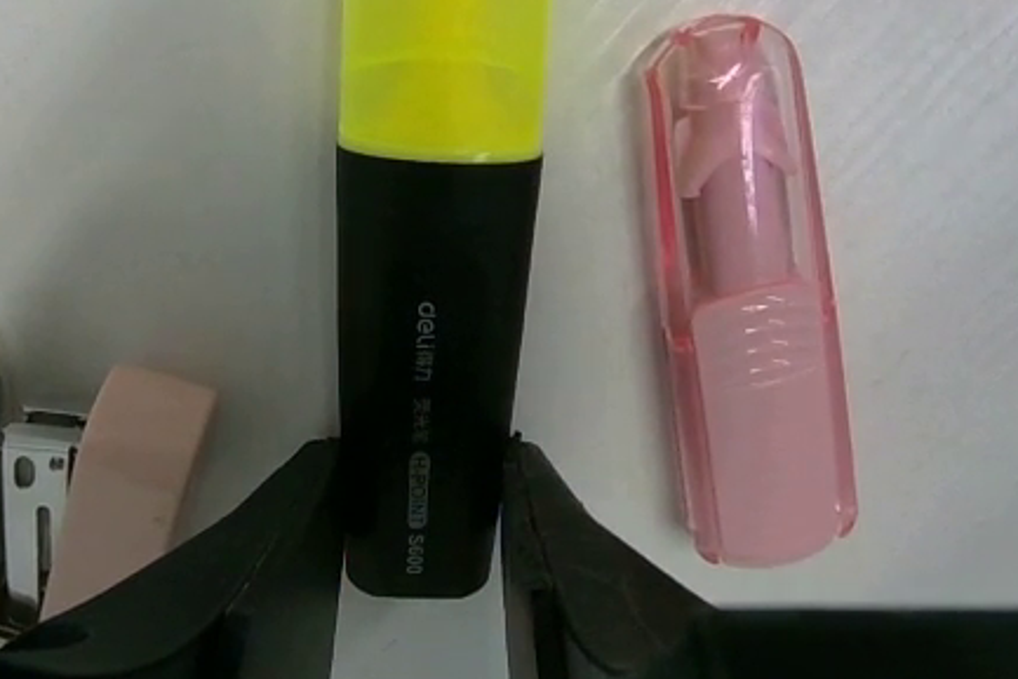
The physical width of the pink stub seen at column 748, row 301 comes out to 0.024 metres.
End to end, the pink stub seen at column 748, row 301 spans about 0.085 metres.
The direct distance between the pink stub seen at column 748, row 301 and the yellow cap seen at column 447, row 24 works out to 0.058 metres.
